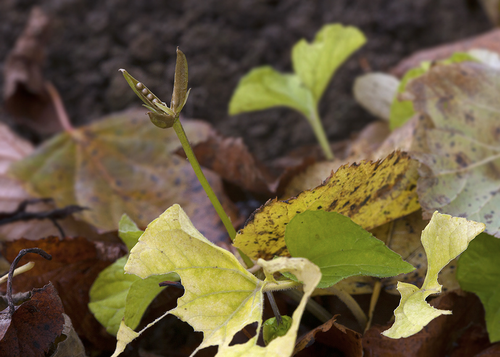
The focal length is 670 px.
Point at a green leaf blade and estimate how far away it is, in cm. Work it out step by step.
Location: (195, 273)
Edges: (148, 225), (246, 324)
Span in the image = sqrt((246 - 148)**2 + (324 - 225)**2) = 139 px
True span ~ 2.5 cm
Distance from the camera = focal length * true span / span in the image = 670 * 2.5 / 139 = 12.1 cm
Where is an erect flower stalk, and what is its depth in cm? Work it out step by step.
Location: (172, 121)
Edges: (124, 70), (249, 266)
Span in the image = sqrt((249 - 124)**2 + (266 - 70)**2) = 232 px
True span ~ 3.9 cm
Distance from the camera = focal length * true span / span in the image = 670 * 3.9 / 232 = 11.3 cm
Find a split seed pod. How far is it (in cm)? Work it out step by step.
Location: (180, 83)
Edges: (177, 112), (181, 51)
Span in the image = sqrt((181 - 177)**2 + (112 - 51)**2) = 61 px
True span ~ 1.0 cm
Distance from the camera = focal length * true span / span in the image = 670 * 1.0 / 61 = 11.0 cm
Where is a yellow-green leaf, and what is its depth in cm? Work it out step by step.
Location: (339, 196)
Edges: (234, 240), (416, 174)
Span in the image = sqrt((416 - 234)**2 + (240 - 174)**2) = 194 px
True span ~ 3.8 cm
Distance from the camera = focal length * true span / span in the image = 670 * 3.8 / 194 = 13.1 cm
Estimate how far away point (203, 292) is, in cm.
11.9
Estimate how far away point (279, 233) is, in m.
0.131
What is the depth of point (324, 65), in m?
0.185
